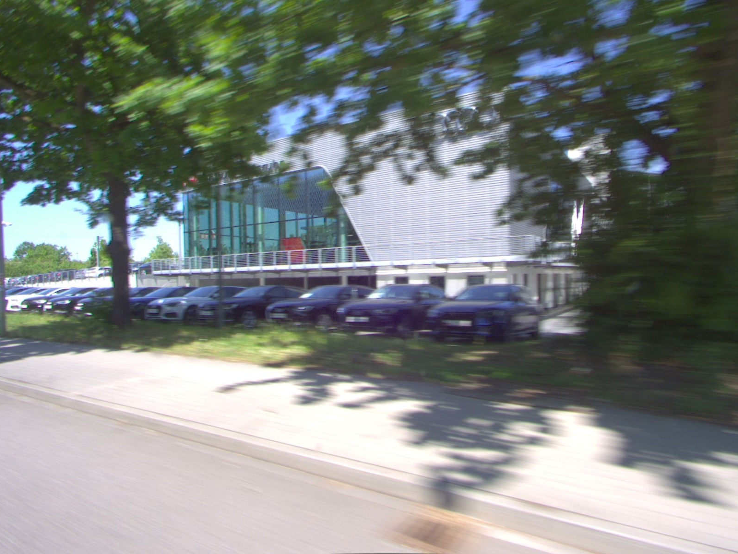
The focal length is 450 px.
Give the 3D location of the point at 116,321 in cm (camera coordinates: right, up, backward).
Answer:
(-655, -111, -1201)

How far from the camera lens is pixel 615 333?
5922 mm

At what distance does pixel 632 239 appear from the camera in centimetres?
543

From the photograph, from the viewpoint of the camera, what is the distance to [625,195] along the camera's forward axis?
263 inches

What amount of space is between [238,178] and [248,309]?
4.94 m

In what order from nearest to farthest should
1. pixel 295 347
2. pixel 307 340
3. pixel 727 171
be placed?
pixel 727 171 < pixel 295 347 < pixel 307 340

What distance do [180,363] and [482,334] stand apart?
5669 mm

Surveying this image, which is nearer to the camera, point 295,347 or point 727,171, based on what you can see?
point 727,171

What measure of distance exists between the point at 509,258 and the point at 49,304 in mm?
21177

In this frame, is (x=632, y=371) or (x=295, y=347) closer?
(x=632, y=371)

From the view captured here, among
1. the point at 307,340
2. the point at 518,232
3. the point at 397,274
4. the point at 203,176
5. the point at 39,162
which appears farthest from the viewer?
the point at 397,274

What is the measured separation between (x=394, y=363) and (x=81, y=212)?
10340 millimetres

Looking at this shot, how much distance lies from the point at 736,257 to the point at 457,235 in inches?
850

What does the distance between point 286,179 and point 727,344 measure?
692cm

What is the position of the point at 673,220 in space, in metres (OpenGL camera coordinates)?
(3.93, 0.70, -5.72)

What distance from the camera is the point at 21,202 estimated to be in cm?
1430

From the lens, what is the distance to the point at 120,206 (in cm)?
1206

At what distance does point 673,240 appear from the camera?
16.3 ft

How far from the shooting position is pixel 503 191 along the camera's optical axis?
81.3ft

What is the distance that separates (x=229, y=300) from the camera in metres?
14.1

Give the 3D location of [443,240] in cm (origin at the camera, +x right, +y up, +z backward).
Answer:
(440, 208, -2688)

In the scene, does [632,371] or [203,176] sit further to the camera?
[203,176]

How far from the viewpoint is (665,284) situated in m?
5.09
